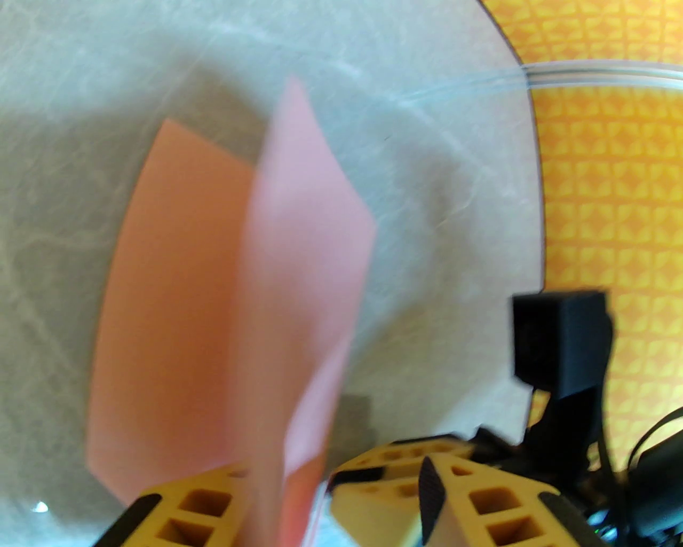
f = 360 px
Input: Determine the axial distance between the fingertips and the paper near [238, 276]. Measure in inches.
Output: 1.4
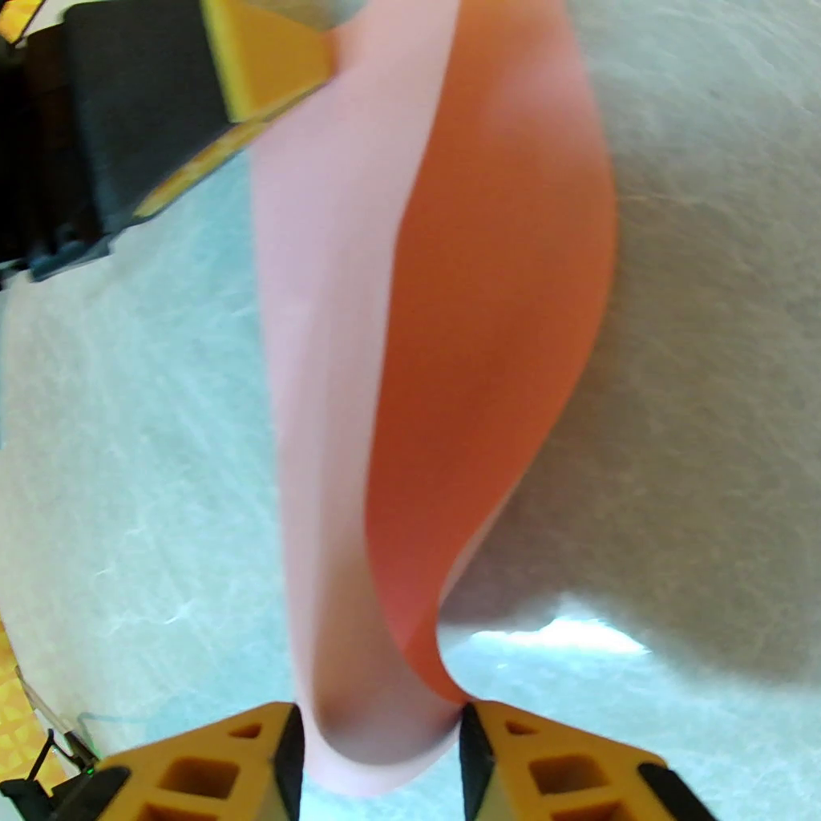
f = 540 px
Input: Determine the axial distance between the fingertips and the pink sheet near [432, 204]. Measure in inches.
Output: 2.5
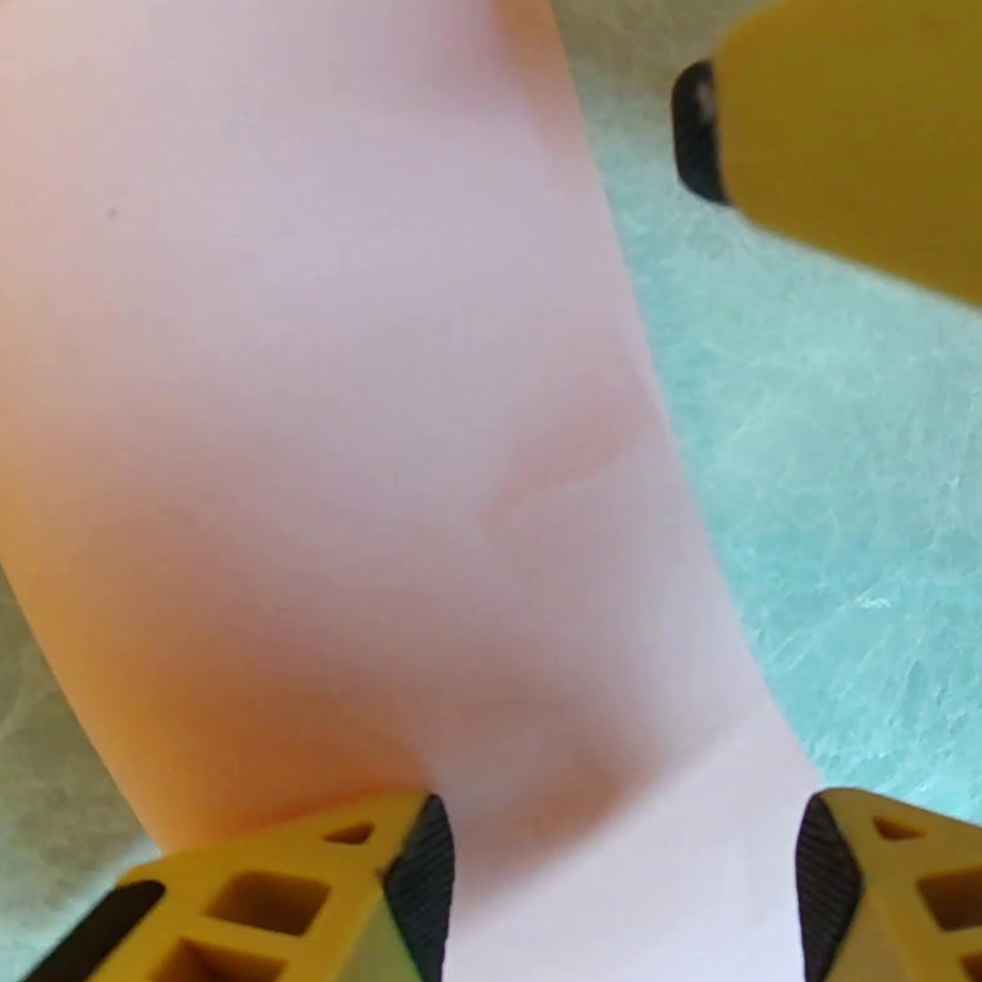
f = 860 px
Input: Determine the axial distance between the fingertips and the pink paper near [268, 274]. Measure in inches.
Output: 1.9
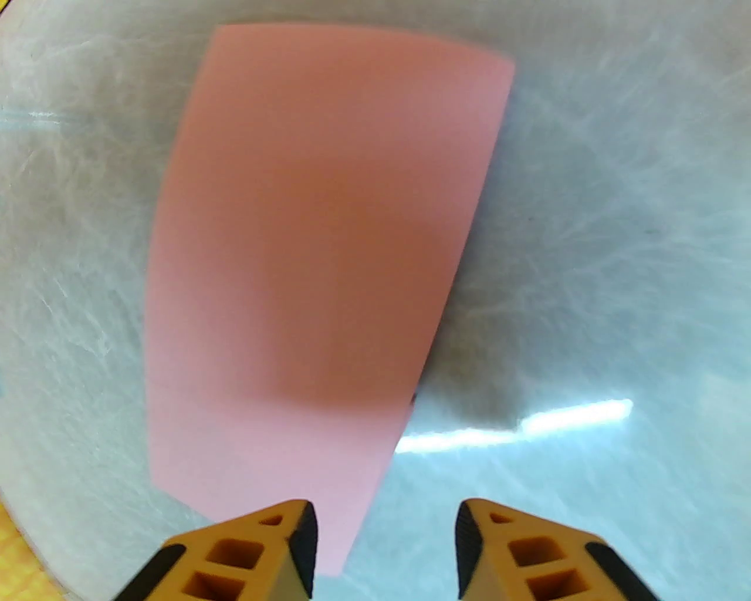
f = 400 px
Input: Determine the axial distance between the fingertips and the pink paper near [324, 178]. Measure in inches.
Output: 1.9
